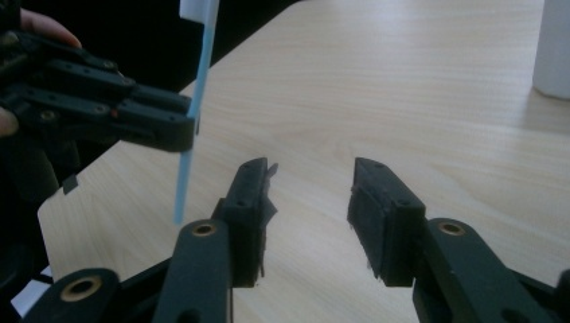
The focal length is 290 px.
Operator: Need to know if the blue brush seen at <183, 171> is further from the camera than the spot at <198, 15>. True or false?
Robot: True
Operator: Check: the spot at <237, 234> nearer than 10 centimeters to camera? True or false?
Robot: True
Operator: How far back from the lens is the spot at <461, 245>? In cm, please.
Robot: 6.3 centimeters
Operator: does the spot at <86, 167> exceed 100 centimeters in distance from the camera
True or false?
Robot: False
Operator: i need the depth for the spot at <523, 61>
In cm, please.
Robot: 24.1 centimeters
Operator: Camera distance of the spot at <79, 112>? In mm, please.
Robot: 148 millimeters
